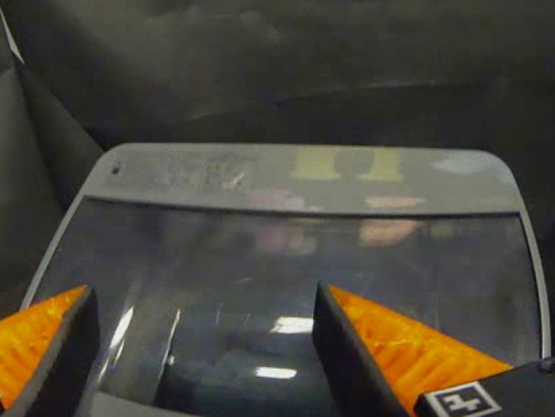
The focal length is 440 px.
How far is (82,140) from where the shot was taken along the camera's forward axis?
2.423 feet

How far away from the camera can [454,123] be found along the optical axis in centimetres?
83.1

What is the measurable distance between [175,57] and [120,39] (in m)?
0.102

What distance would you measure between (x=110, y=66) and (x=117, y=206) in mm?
462

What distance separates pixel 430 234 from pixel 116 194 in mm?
249

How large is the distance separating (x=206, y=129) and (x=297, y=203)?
524mm

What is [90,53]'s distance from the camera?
64.8cm

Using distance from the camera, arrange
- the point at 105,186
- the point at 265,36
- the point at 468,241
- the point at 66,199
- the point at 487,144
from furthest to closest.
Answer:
the point at 487,144
the point at 66,199
the point at 265,36
the point at 105,186
the point at 468,241

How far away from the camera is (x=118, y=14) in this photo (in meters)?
0.609

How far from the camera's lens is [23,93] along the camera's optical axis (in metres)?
0.611

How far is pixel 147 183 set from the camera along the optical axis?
0.352 meters

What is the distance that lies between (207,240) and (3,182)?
50.3 centimetres

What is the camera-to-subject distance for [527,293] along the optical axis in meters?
0.268

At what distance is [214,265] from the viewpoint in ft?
1.068

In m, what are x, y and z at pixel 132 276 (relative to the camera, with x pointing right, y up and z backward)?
(-0.107, -0.062, -0.319)

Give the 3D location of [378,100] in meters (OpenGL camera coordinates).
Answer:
(0.194, 0.225, -0.791)

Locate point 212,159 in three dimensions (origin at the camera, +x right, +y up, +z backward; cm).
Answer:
(-5.5, 4.8, -37.1)

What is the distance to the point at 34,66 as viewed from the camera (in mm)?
648

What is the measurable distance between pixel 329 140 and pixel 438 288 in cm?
60.3

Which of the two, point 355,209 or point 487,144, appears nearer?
point 355,209

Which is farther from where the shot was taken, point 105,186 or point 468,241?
point 105,186

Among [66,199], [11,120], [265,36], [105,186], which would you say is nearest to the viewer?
[105,186]

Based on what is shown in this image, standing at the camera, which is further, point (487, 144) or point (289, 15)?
point (487, 144)
